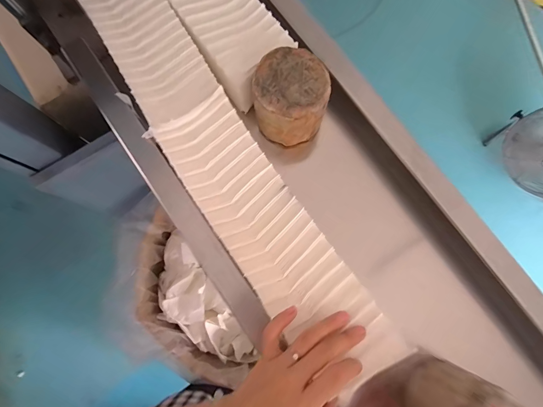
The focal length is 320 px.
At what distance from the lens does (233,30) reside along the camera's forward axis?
419 mm

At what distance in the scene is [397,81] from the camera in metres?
1.746

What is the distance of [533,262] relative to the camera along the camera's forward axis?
143.0 centimetres

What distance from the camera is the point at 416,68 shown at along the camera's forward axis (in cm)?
168.3

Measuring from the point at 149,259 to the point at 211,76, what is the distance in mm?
553

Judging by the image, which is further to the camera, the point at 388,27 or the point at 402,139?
the point at 388,27

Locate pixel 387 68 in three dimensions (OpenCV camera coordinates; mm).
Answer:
(643, -740, 1704)

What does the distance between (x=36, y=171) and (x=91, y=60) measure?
0.951 ft

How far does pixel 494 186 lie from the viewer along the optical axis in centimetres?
142.3

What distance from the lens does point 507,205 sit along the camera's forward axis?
4.640 feet

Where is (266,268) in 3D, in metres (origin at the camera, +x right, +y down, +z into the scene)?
(-0.004, 0.072, 0.349)

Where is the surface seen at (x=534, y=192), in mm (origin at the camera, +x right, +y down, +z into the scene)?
(1178, -48, 1341)

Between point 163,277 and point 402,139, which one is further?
point 163,277

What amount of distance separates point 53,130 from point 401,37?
1624mm

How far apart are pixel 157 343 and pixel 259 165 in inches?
22.81

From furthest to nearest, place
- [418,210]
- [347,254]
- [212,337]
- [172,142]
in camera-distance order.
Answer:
[212,337] → [347,254] → [418,210] → [172,142]

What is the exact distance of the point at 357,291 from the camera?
0.340 m

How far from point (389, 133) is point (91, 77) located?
423 mm

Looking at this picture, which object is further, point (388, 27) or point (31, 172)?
point (388, 27)

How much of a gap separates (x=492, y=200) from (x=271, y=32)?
1494 millimetres

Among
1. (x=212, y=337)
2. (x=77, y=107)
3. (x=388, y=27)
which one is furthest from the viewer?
(x=388, y=27)

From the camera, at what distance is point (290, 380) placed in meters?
0.298

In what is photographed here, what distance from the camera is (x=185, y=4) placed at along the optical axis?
427 millimetres
